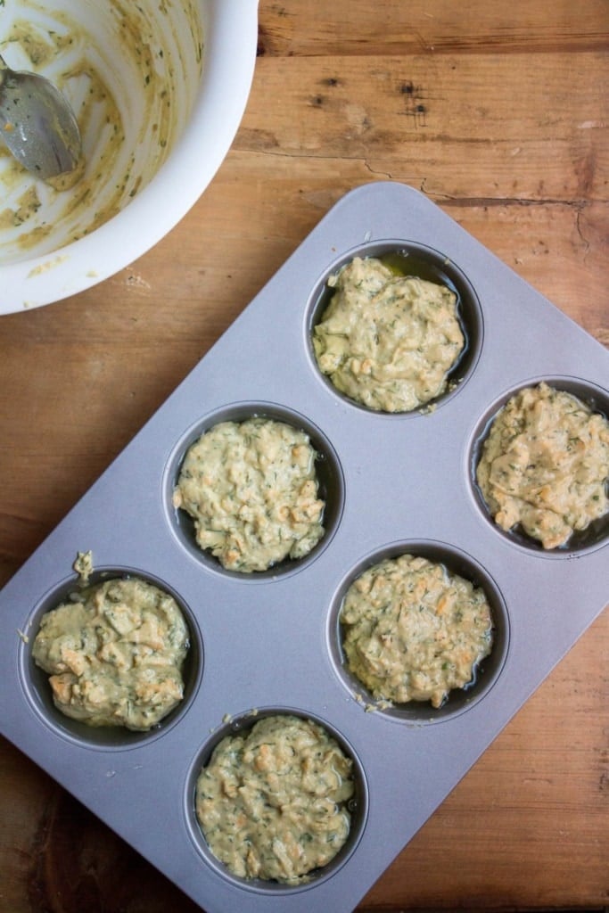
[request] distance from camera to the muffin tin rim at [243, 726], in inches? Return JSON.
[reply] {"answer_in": 21.5}
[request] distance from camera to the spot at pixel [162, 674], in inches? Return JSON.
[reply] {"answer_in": 21.1}
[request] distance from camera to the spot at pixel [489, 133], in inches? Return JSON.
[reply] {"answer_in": 22.9}
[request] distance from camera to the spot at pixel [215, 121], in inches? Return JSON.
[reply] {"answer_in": 16.8}
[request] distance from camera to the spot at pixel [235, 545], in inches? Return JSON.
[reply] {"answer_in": 21.3}
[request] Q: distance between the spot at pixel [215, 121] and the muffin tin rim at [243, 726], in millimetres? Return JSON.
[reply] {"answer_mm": 250}
